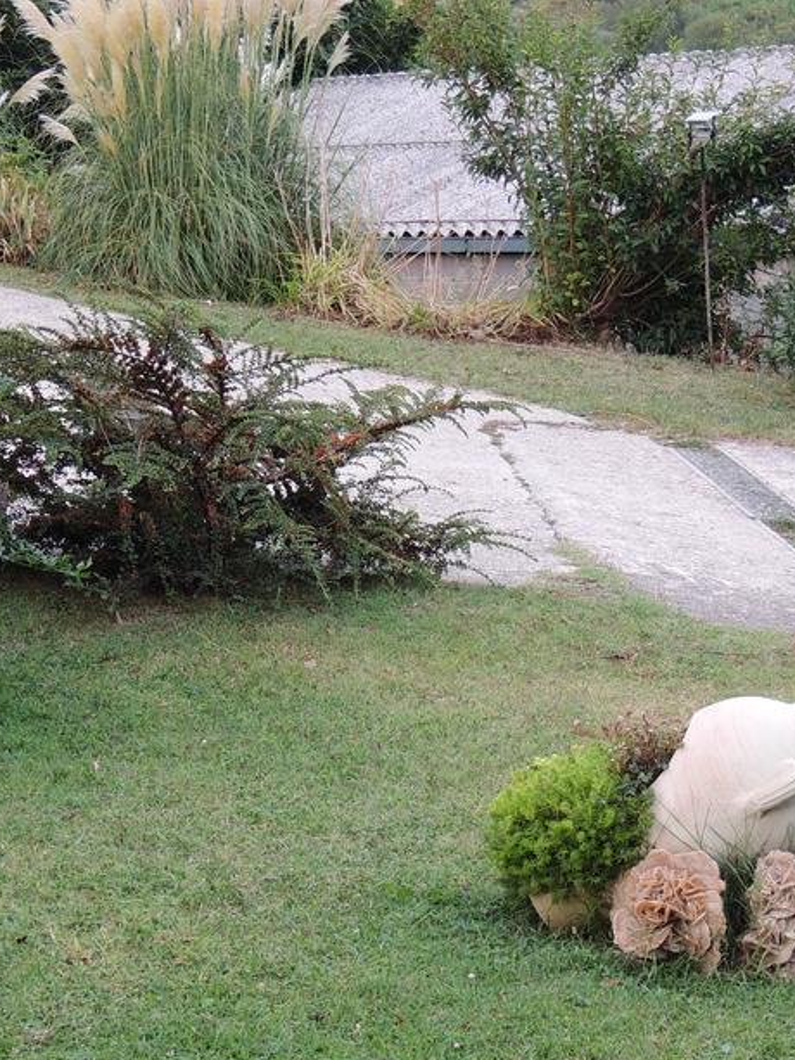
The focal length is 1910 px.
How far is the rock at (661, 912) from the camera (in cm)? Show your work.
Edge pixels: (700, 851), (700, 973)
Physical size ≈ 27.4 cm
Apparent size = 973 - 851 = 122 px
Distance = focal length · physical size / apparent size = 1910 · 27.4 / 122 = 429.0 cm
